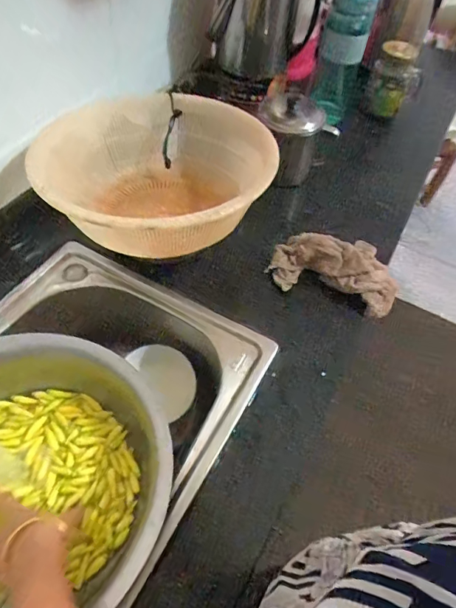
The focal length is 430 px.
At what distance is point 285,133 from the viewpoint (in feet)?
2.289

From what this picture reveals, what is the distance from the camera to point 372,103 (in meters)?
0.928

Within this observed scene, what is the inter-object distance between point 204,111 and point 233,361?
0.377m

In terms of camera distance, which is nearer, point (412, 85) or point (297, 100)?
point (297, 100)

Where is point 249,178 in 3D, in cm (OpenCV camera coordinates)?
(2.9, -17.3, 59.3)

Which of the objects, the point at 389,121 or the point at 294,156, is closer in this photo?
the point at 294,156

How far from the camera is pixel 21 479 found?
516 millimetres

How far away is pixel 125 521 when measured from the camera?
0.502 meters

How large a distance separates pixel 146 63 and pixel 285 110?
1.511ft

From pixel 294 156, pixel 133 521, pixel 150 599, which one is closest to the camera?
pixel 150 599

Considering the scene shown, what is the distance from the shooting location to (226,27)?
77.0cm

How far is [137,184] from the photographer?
2.133 feet

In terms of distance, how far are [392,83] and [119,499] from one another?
0.876 metres

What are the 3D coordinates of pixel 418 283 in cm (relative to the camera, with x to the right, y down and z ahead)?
(69.7, -7.4, 157.4)

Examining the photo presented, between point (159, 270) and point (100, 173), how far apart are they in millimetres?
165

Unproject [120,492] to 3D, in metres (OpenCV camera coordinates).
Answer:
(-0.129, 0.226, 0.516)

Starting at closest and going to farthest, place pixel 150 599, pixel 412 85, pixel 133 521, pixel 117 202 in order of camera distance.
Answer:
1. pixel 150 599
2. pixel 133 521
3. pixel 117 202
4. pixel 412 85

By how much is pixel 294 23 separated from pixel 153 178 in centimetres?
44.5

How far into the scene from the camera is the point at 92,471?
53.1cm

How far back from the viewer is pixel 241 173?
62.0 centimetres

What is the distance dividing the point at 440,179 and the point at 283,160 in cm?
111.2

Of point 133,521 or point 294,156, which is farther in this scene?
point 294,156

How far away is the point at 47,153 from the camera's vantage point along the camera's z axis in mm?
556
